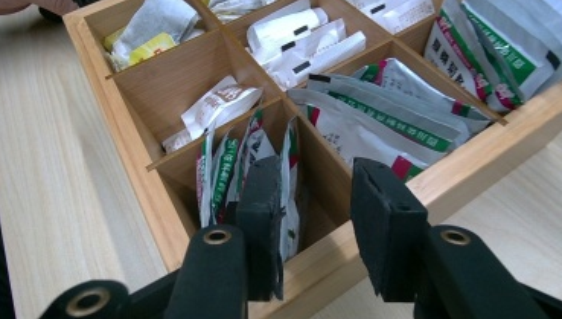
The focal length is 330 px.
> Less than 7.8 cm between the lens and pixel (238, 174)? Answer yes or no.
No.
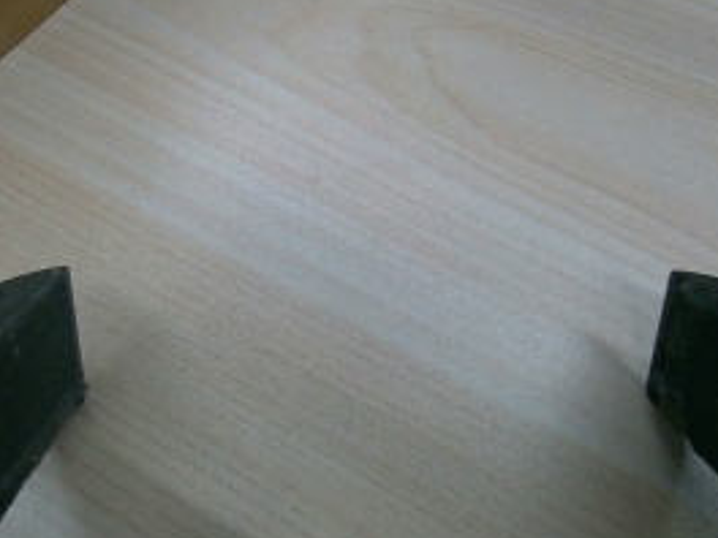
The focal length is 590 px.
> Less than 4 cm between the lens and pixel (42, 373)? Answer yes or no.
No.
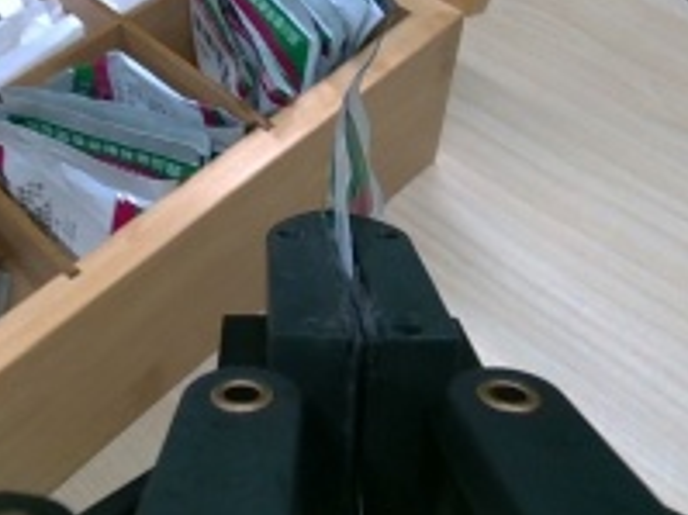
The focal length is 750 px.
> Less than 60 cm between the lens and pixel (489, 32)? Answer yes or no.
Yes.
